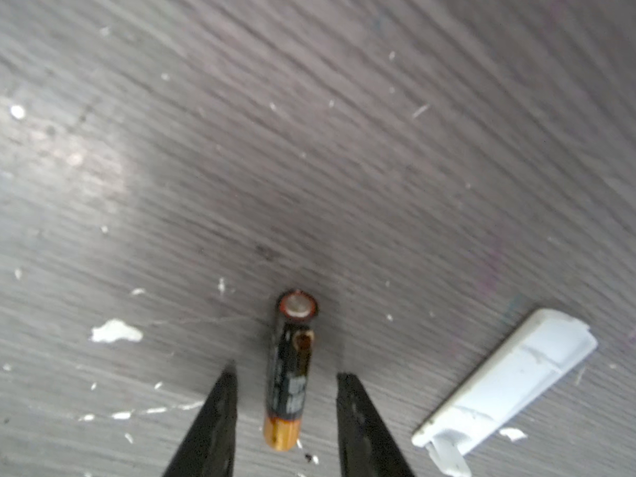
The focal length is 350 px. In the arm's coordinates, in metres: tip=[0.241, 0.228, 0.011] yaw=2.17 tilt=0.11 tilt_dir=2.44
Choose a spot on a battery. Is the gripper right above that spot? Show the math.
Battery: pixel (293, 336)
Where the gripper would land: (286, 391)
Gap right in the picture: about 0.001 m
Gap up in the picture: about 0.021 m
Picture right, in the arm's axes = (cos(yaw), sin(yaw)) = (cos(2.17), sin(2.17)) = (-0.564, 0.826)
Picture up, in the arm's axes = (-sin(yaw), cos(yaw)) = (-0.826, -0.564)
Move = gap right * picture right + gap up * picture up = 0.001 * (-0.564, 0.826) + 0.021 * (-0.826, -0.564) = (-0.018, -0.011) m
Goal = tip + move = (0.241, 0.228) + (-0.018, -0.011) = (0.223, 0.217) m
Length of the move = sqrt((-0.018)^2 + (-0.011)^2) = 0.021 m
Lined up (within 0.02 m)? 0.021 >= 0.02, so no
